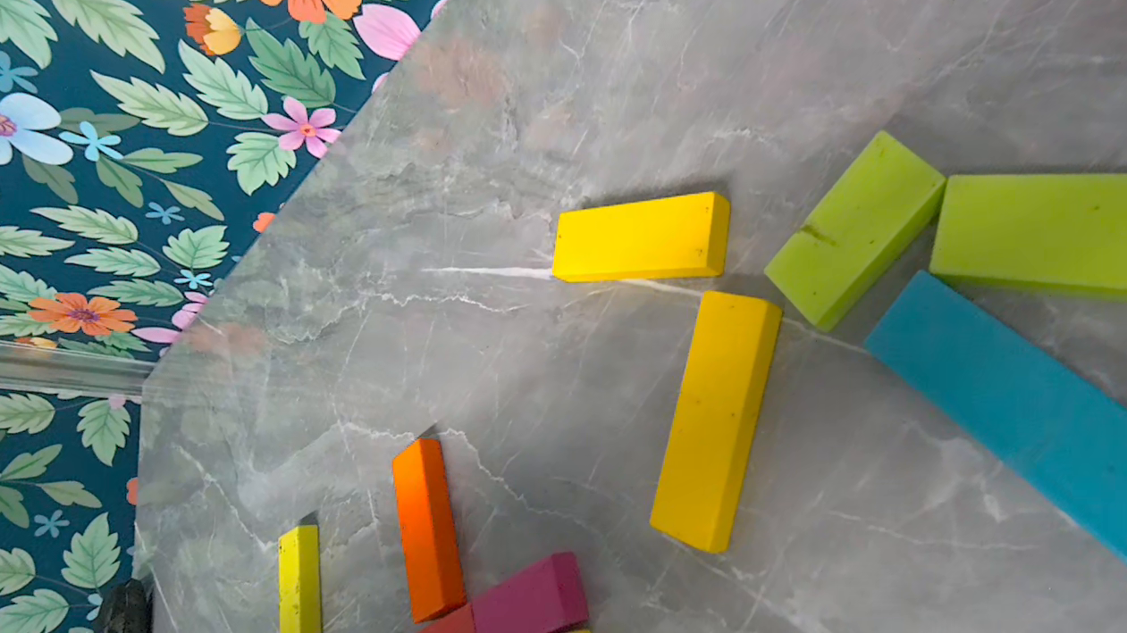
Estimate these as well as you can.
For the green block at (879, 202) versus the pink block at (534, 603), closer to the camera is the green block.
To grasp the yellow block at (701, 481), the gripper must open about 0.03 m.
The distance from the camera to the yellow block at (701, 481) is 0.23 m.
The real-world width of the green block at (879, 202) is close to 0.03 m.
